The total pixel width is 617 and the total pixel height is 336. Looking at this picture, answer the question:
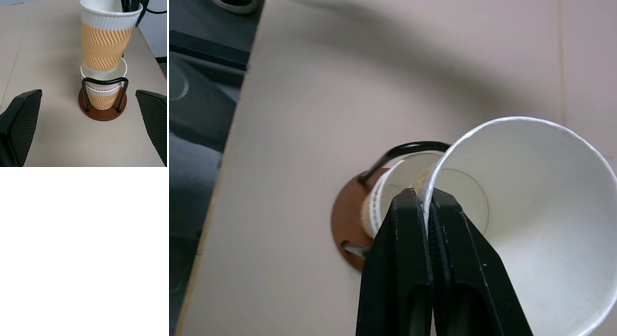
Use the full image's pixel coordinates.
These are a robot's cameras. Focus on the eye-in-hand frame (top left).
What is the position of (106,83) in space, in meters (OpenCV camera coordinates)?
(0.031, -0.001, 0.192)

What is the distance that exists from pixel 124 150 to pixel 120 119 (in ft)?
0.188

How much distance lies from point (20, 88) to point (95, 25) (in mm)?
274

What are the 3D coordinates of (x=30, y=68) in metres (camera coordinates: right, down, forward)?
(-0.146, -0.041, 0.387)

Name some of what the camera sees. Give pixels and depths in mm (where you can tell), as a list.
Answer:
- wire cup holder (104,104)
- held cup (108,36): 160 mm
- seated cup (103,91): 218 mm

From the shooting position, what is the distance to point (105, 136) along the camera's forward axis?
27.7 cm

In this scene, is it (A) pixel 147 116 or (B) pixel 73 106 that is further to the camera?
(B) pixel 73 106

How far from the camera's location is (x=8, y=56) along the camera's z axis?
0.423 m

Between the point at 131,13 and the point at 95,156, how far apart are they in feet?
0.767

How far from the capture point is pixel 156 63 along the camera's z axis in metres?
0.373

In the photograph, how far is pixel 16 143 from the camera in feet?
0.205

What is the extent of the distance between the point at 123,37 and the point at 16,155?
0.505 ft

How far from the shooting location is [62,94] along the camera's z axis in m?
0.330

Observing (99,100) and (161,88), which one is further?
(161,88)

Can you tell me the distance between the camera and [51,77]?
1.191 feet

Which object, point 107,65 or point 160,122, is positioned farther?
point 107,65

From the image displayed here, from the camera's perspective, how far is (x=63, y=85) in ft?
1.131

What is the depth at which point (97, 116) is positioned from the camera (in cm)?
28.9
